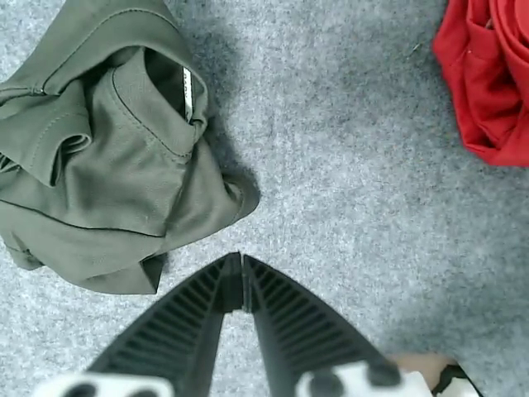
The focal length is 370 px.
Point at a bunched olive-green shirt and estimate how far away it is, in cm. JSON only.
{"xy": [108, 157], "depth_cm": 18.7}
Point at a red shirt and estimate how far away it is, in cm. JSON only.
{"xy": [483, 83], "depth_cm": 18.3}
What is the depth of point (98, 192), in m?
0.191
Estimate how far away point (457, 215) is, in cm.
22.6
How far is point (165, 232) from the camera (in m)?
0.206
